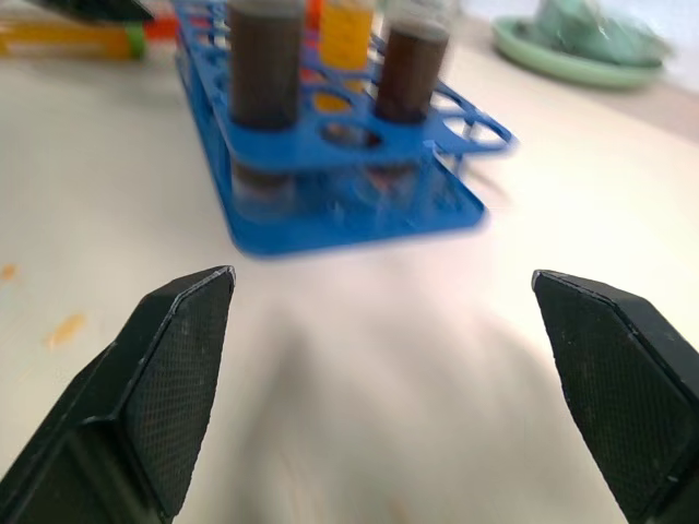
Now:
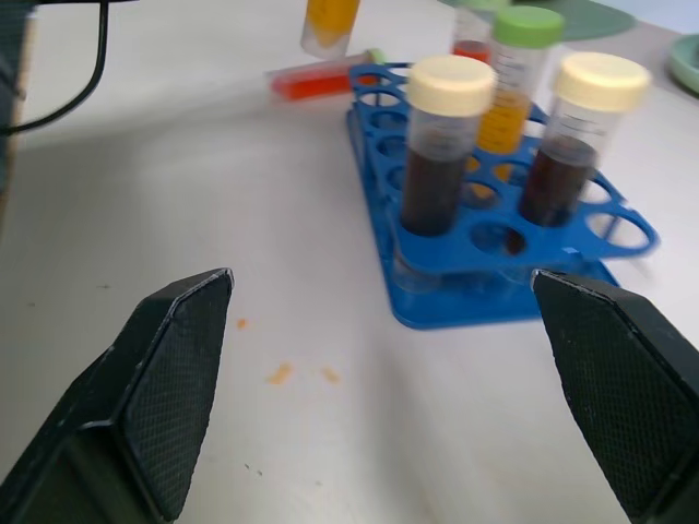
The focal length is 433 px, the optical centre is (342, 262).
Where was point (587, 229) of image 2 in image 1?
[445, 127]
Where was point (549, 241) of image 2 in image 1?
[408, 136]
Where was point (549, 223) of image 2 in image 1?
[406, 120]
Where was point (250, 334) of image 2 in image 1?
[26, 288]
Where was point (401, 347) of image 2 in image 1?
[247, 282]
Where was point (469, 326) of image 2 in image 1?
[330, 254]
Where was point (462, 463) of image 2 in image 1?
[332, 401]
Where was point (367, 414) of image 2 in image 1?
hidden
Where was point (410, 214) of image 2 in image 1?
[240, 103]
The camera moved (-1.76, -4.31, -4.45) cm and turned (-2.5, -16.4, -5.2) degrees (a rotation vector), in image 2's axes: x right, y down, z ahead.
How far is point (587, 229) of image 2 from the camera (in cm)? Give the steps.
Same point in image 1: (445, 127)
Lens distortion: small
Corrected for the turn = (445, 127) rotated by (2.5, 16.4, 5.2) degrees = (608, 105)
Parallax in y = 105 − 229 = -124 px
Pixels from centre = 105 − 262 = -157 px
Depth = (focal length × move down − pixels from centre × move ahead) / parallax = (433 × (-4.31) − (-157) × (-4.45)) / (-124) = (-1866.23 − 698.65) / (-124) = -2564.88 / (-124) = 20.7 cm
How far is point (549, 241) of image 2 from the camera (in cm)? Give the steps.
Same point in image 1: (408, 136)
Lens distortion: small
Corrected for the turn = (408, 136) rotated by (2.5, 16.4, 5.2) degrees = (560, 115)
Parallax in y = 115 − 241 = -126 px
Pixels from centre = 115 − 262 = -147 px
Depth = (focal length × move down − pixels from centre × move ahead) / parallax = (433 × (-4.31) − (-147) × (-4.45)) / (-126) = (-1866.23 − 654.15) / (-126) = -2520.38 / (-126) = 20.0 cm
